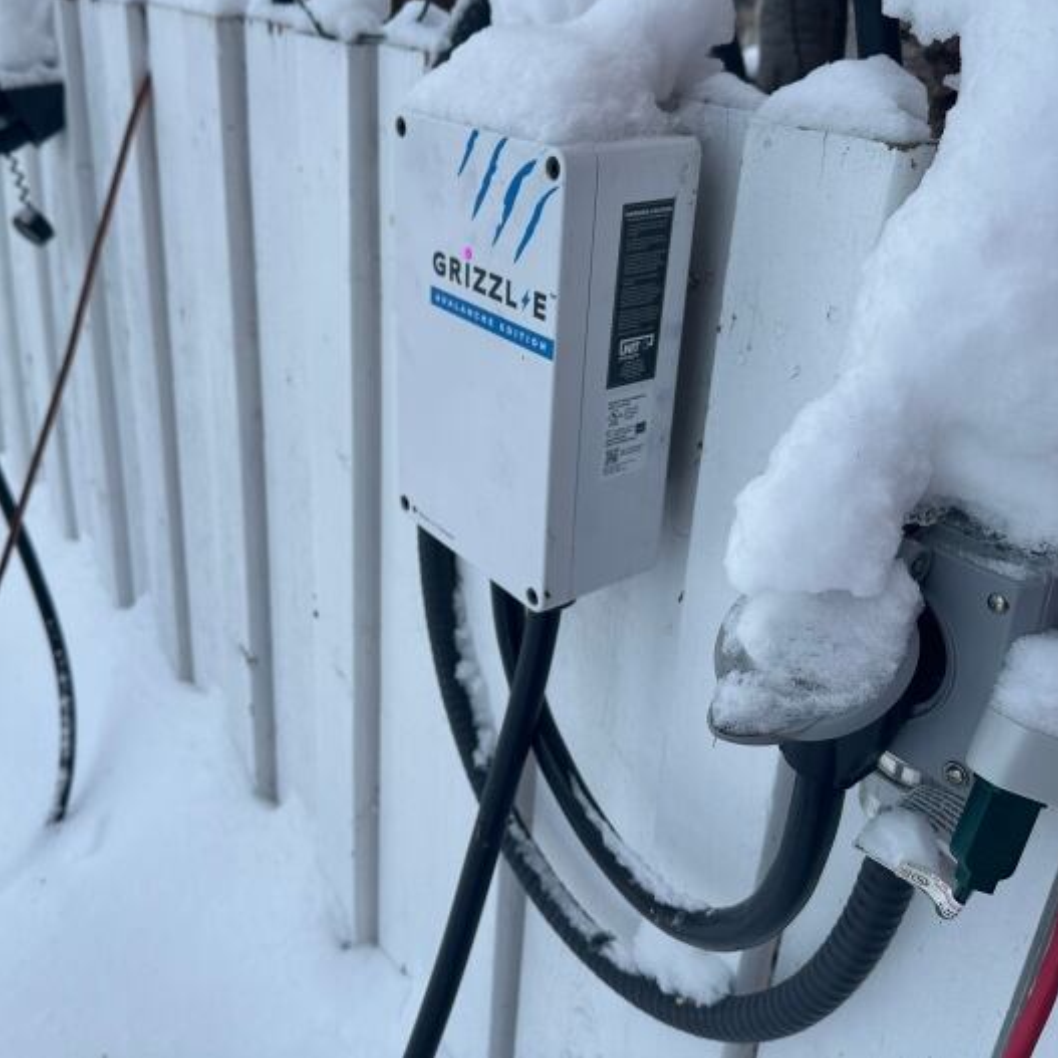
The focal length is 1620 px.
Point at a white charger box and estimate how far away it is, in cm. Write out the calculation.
Location: (539, 348)
Edges: (535, 143), (543, 609)
Size in the image = sqrt((543 - 535)**2 + (609 - 143)**2) = 466 px
True size ~ 25.0 cm
Distance from the camera = focal length * true size / size in the image = 1620 * 25.0 / 466 = 86.9 cm
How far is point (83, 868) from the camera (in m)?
1.43
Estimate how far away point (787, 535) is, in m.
0.71
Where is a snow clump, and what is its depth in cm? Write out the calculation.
Location: (585, 49)
Edges: (408, 101), (733, 9)
Size in the image = sqrt((733 - 408)**2 + (101 - 9)**2) = 338 px
True size ~ 17.9 cm
Distance from the camera = focal length * true size / size in the image = 1620 * 17.9 / 338 = 85.8 cm
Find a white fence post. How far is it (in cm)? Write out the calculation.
Location: (320, 436)
Edges: (304, 35), (344, 934)
Size in the image = sqrt((344 - 304)**2 + (934 - 35)**2) = 900 px
True size ~ 69.2 cm
Distance from the camera = focal length * true size / size in the image = 1620 * 69.2 / 900 = 124.6 cm
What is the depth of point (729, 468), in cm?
87.2
